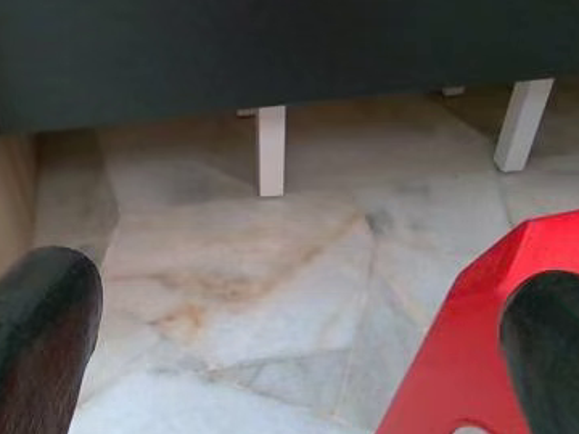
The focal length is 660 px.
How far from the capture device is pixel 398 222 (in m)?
1.01

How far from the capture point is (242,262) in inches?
36.85

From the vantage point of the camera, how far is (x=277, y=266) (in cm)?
93.3

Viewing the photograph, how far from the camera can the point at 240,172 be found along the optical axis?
110.1cm

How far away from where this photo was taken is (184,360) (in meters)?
0.80

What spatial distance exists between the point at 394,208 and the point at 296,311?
27.0 centimetres

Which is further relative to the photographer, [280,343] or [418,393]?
[280,343]

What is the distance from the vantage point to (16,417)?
66mm

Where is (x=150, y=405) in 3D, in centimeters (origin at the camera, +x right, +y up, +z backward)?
(-16.5, -22.5, -74.8)

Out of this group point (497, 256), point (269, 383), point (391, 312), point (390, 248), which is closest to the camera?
point (497, 256)

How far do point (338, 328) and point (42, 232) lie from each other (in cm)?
47.4

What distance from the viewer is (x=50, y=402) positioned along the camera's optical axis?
0.08 meters

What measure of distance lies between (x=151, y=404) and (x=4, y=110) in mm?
388

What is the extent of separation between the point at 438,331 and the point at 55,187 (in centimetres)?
86.2

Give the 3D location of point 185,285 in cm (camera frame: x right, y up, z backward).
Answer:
(-14.5, -9.7, -89.9)

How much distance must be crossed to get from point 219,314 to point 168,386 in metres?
0.13

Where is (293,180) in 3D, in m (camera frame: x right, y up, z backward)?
(0.006, 0.058, -1.088)

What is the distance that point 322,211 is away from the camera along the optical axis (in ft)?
3.38

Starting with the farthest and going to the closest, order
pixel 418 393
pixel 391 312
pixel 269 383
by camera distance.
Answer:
pixel 391 312, pixel 269 383, pixel 418 393

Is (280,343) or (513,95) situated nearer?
(280,343)

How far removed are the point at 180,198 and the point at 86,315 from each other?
0.96 meters

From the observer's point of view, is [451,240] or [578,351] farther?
[451,240]

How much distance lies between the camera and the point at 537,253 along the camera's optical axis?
0.985ft
